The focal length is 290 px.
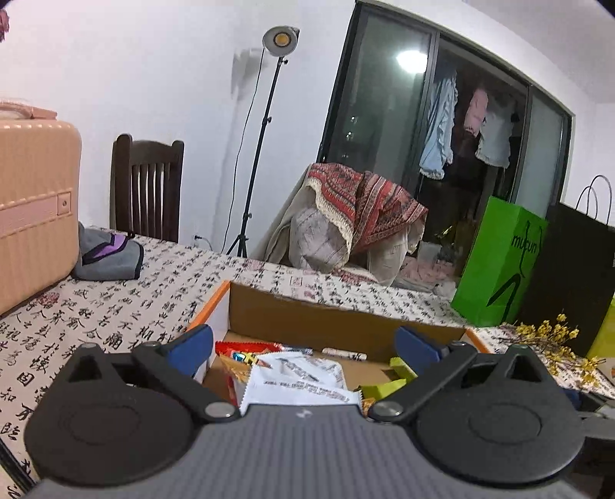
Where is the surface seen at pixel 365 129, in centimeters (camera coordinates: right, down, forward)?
(41.2, -86.3, 181.4)

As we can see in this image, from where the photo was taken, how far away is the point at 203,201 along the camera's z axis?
1504 millimetres

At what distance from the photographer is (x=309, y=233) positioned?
3.497ft

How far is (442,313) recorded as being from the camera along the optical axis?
0.555 metres

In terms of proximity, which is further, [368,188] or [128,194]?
[368,188]

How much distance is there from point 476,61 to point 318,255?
2.294 metres

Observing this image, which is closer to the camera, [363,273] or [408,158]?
[363,273]

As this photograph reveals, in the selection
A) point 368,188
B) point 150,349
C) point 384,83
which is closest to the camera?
point 150,349

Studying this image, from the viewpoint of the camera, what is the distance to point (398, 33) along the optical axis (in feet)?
5.122

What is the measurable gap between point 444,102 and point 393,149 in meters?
0.966

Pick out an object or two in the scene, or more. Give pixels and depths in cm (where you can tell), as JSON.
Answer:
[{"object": "yellow-green packet", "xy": [384, 386], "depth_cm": 26.8}, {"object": "pink hard-shell suitcase", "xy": [35, 207]}, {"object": "red wrapper", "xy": [246, 347], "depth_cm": 26.9}]

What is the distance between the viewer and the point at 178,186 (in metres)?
0.987

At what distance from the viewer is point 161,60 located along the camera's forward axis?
657 millimetres

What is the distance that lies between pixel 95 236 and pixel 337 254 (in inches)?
31.05

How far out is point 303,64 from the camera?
1503 millimetres

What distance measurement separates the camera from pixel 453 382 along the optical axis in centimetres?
7.2

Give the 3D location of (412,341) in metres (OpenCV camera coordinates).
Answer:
(0.048, 0.038, 0.118)

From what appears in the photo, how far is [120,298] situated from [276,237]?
0.860m
